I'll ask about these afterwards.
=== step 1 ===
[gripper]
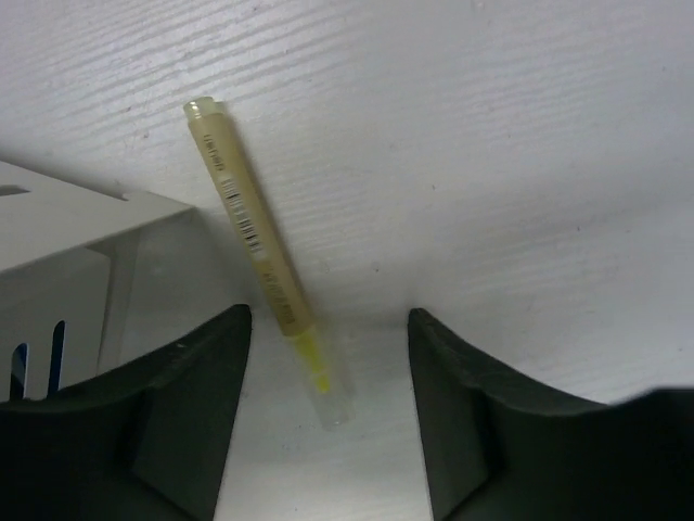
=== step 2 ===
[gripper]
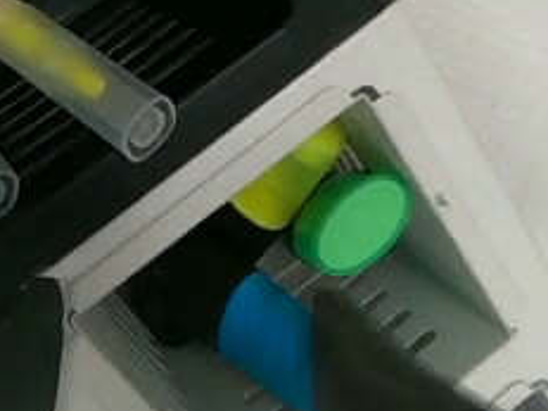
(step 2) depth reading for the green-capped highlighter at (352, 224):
8 inches.
